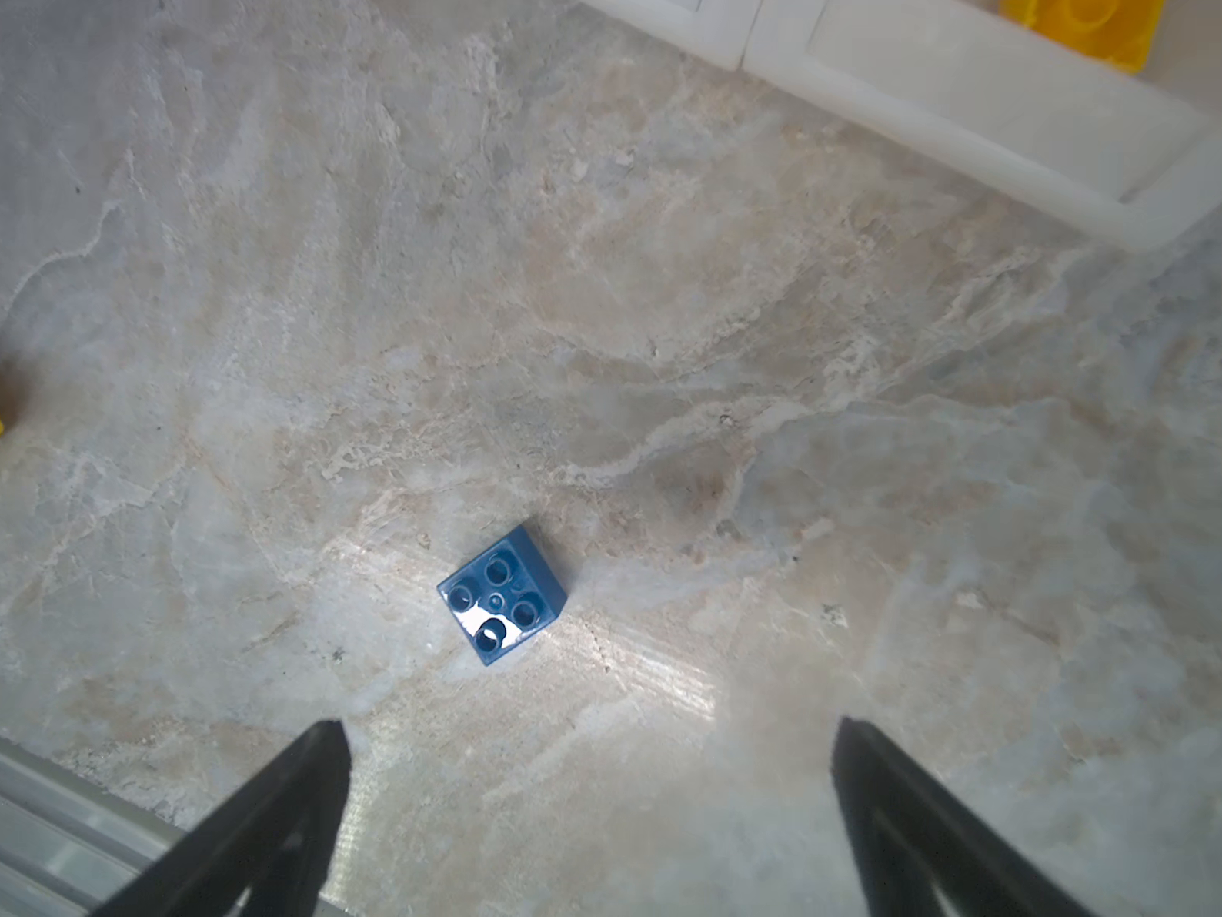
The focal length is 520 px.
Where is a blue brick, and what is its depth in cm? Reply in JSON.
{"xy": [504, 597], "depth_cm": 17.7}
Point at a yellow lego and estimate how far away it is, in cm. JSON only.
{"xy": [1104, 26], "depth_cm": 13.8}
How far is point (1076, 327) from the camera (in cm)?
16.5
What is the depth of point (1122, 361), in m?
0.164
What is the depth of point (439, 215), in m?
0.191
